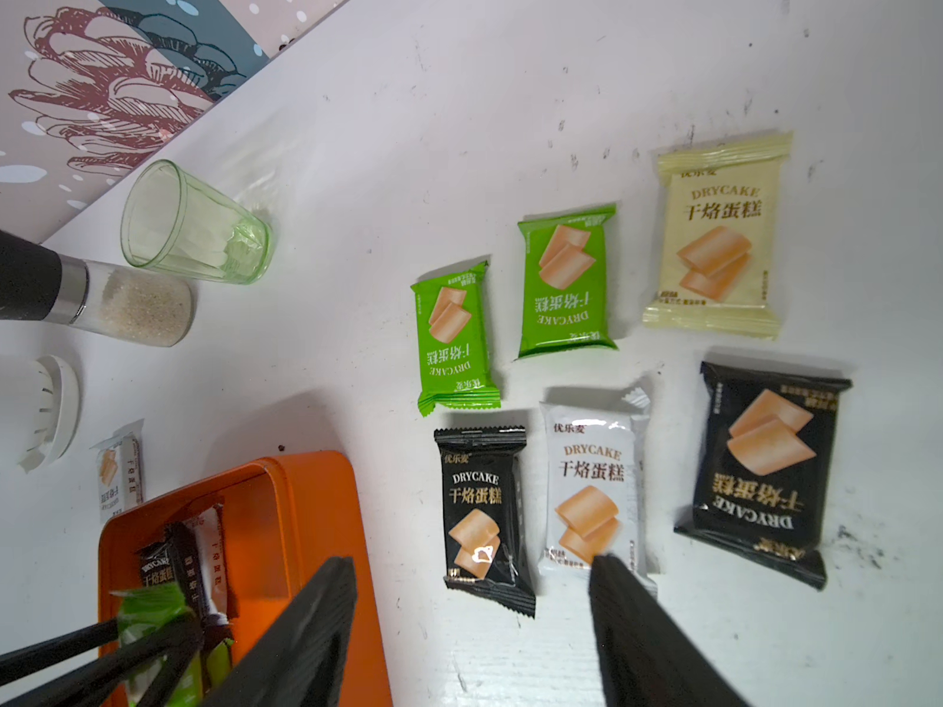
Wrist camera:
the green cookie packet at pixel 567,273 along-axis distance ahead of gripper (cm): 14
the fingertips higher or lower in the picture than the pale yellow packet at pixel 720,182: lower
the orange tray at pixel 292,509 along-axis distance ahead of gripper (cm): 10
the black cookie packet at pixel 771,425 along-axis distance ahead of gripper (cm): 7
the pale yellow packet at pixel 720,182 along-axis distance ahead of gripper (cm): 14
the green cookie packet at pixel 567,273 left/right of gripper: right
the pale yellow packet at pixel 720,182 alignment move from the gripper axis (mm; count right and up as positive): [118, 70]
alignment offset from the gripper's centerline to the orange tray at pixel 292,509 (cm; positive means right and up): [-10, -8]
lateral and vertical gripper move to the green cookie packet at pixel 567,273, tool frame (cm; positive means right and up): [5, 3]
